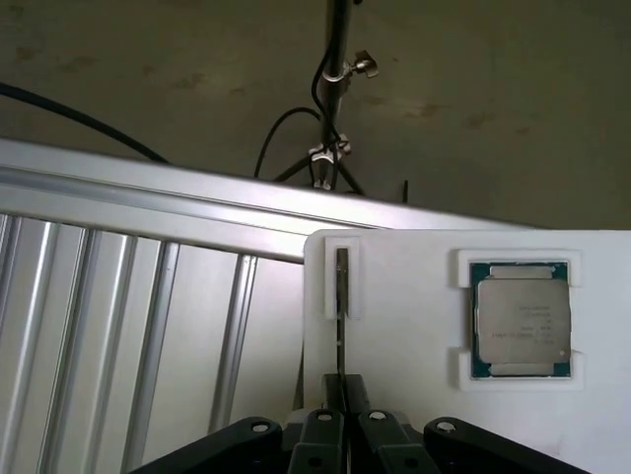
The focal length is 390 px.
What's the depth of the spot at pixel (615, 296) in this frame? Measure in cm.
approximately 18.8 cm
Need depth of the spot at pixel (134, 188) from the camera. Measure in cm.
approximately 19.9 cm
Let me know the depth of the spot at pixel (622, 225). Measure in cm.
approximately 106.6 cm
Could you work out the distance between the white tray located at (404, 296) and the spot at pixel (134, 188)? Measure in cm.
approximately 14.7 cm
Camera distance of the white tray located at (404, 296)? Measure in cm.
approximately 18.8 cm
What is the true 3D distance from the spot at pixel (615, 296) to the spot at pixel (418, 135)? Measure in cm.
approximately 95.5 cm
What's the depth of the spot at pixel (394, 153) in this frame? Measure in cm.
approximately 107.0 cm
